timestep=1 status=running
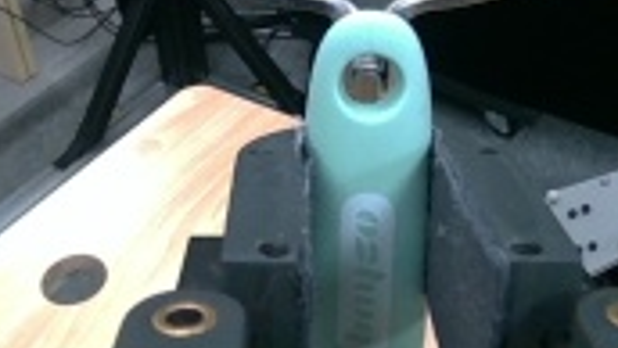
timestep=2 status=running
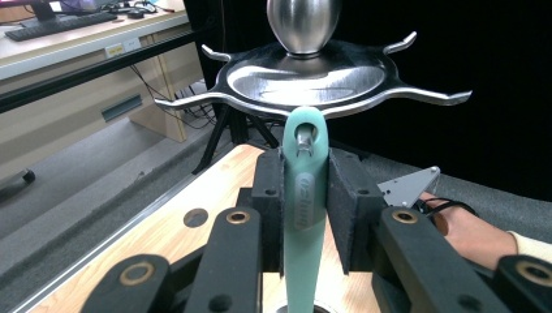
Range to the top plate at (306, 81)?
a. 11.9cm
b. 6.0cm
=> a
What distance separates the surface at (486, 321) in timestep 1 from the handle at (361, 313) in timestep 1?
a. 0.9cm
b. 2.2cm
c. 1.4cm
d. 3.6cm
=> d
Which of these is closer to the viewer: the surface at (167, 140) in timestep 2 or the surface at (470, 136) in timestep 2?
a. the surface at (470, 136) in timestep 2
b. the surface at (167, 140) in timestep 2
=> a
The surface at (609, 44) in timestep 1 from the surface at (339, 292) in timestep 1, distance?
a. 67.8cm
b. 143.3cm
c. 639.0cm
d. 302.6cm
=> b
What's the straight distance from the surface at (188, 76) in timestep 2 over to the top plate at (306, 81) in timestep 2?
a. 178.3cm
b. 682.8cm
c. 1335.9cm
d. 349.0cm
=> a
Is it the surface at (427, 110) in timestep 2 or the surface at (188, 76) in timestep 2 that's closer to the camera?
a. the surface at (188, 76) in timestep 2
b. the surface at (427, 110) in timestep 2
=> b
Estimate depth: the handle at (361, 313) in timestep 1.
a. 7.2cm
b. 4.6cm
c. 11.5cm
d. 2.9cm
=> c
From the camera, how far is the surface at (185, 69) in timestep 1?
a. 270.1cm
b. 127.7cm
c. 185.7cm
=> c
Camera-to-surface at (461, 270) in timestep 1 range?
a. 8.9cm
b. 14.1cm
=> a
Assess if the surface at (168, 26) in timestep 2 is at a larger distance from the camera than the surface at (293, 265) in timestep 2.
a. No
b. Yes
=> b
